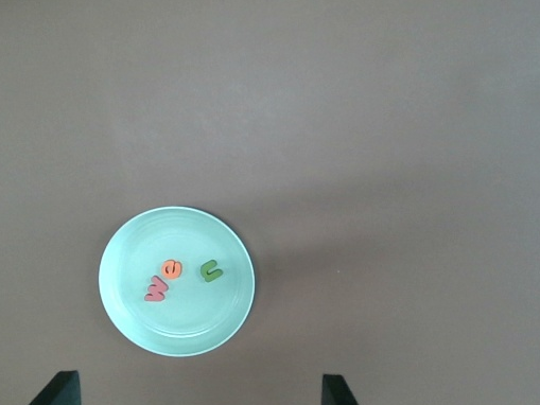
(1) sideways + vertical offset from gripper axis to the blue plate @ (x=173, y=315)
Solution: left: 0.064 metres / down: 0.095 metres
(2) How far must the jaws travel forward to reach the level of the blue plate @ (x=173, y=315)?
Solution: 0.378 metres
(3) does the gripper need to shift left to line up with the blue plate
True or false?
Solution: true
